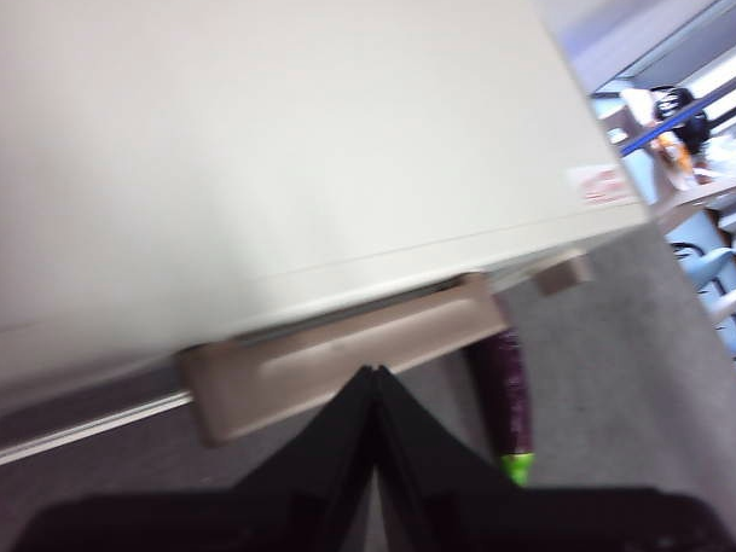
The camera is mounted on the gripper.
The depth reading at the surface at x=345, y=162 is 194 millimetres.
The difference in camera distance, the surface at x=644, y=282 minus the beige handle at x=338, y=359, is 522 millimetres.
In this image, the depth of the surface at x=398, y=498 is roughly 92 millimetres.
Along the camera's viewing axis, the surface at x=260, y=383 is 160 millimetres out.
